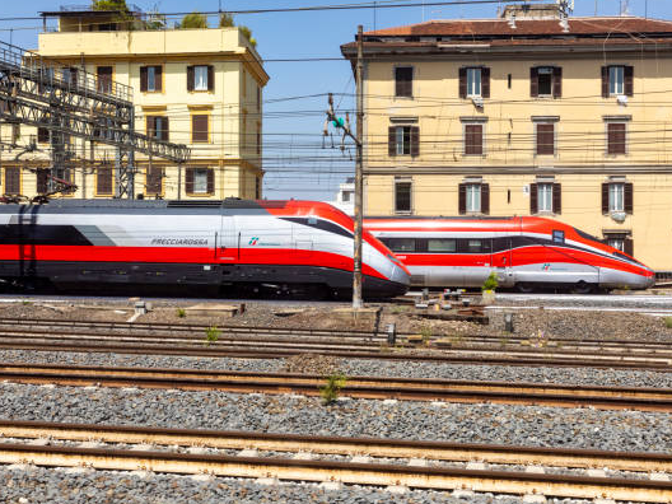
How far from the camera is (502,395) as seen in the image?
32.8 feet

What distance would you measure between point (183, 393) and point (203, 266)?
45.7ft

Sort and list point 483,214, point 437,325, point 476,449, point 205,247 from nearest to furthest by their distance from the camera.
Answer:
point 476,449 → point 437,325 → point 205,247 → point 483,214

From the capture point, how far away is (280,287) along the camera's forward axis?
946 inches

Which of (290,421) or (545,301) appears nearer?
(290,421)

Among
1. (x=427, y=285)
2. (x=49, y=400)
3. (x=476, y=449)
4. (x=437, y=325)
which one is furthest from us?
(x=427, y=285)

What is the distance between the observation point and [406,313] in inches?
796

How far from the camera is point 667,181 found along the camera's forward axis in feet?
129

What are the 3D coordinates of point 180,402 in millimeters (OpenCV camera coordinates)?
(-2174, 2103, 9789)

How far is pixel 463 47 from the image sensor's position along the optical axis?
39.5 metres

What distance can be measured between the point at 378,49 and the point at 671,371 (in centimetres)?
3086

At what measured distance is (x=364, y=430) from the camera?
871 centimetres

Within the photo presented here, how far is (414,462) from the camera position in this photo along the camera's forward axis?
768cm

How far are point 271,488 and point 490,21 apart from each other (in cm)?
4243

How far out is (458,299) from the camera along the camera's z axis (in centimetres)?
2597

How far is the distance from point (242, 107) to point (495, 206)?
16.4 m

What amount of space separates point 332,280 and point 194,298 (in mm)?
5219

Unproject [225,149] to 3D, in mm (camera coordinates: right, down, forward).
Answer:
(-6660, -6197, 42453)

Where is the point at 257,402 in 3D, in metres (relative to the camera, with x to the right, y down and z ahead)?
(-1.10, 2.12, 9.86)

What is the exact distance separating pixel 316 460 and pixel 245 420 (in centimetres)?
182

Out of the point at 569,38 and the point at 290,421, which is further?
the point at 569,38

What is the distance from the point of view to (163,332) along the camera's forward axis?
17.2m

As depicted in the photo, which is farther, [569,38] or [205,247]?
[569,38]
